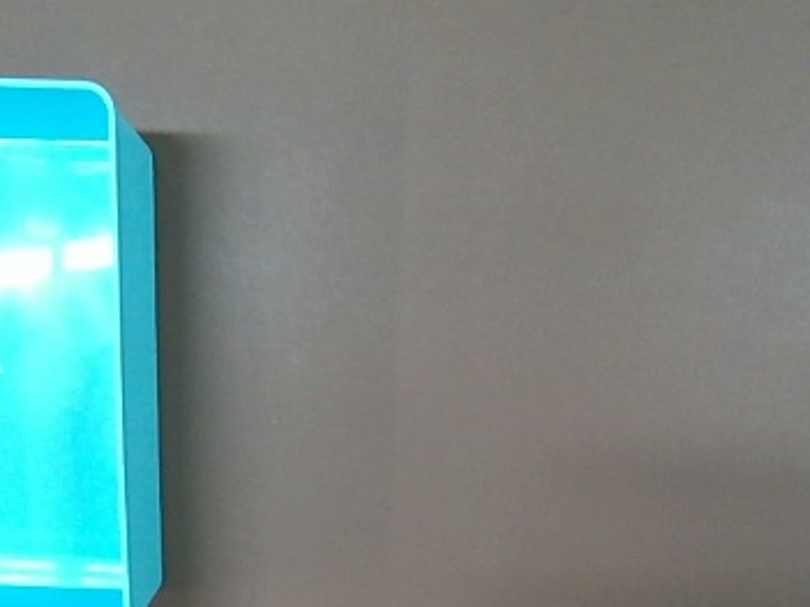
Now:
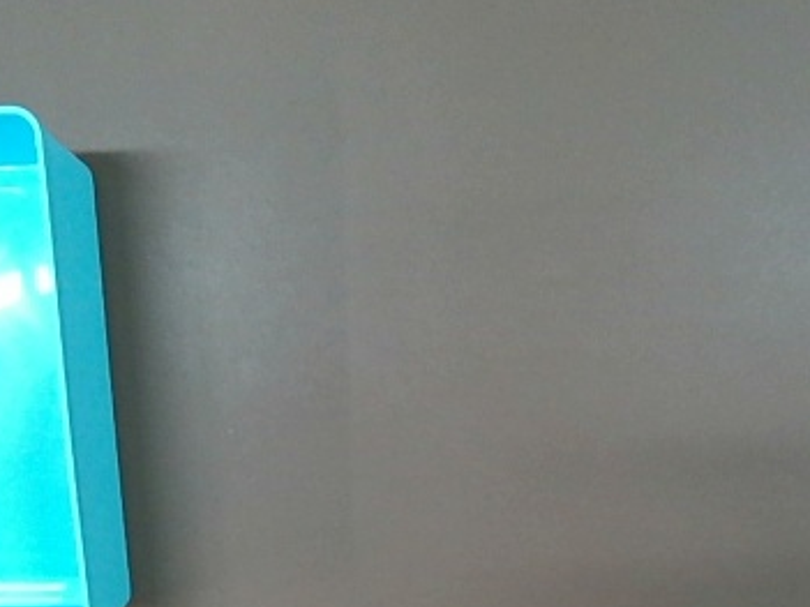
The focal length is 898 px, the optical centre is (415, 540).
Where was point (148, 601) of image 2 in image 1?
[180, 588]
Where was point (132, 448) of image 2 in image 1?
[173, 433]
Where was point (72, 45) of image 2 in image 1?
[141, 21]
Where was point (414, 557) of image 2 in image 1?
[449, 559]
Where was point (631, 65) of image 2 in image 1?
[701, 82]
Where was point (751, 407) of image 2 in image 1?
[795, 430]
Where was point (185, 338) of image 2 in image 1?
[235, 325]
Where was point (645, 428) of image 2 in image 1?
[688, 444]
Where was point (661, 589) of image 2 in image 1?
[693, 605]
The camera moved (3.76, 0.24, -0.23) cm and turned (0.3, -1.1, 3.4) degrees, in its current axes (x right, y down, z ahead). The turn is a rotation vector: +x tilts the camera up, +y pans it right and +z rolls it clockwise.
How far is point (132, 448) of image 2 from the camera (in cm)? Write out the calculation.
Same point in image 1: (173, 433)
Lens distortion: small
Without the rotation = (173, 433) rotated by (-0.3, 1.1, -3.4) degrees = (186, 452)
Shift in x = 186 - 132 = 54 px
Pixels from centre = 186 - 415 = -229 px
Depth = (focal length * move right - pixels from centre * move ahead) / shift = (898 * 3.76 - (-229) * (-0.23)) / 54 = (3376.48 - 52.67) / 54 = 3323.81 / 54 = 61.6 cm
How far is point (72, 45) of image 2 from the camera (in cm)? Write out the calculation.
Same point in image 1: (141, 21)
Lens distortion: small
Without the rotation = (141, 21) rotated by (-0.3, 1.1, -3.4) degrees = (131, 47)
Shift in x = 131 - 72 = 59 px
Pixels from centre = 131 - 415 = -284 px
Depth = (focal length * move right - pixels from centre * move ahead) / shift = (898 * 3.76 - (-284) * (-0.23)) / 59 = (3376.48 - 65.32) / 59 = 3311.16 / 59 = 56.1 cm
